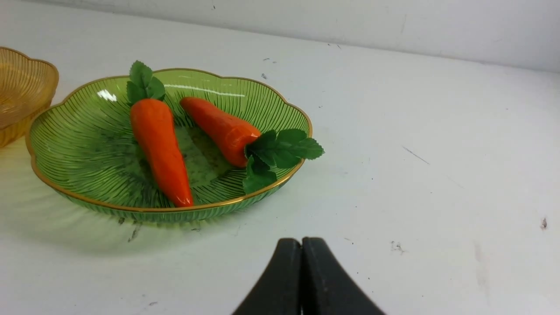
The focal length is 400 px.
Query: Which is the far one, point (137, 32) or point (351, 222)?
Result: Point (137, 32).
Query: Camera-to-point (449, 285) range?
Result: 30.0 cm.
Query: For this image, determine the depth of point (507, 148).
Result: 48.1 cm.
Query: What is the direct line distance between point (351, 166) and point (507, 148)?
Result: 20.9 cm.
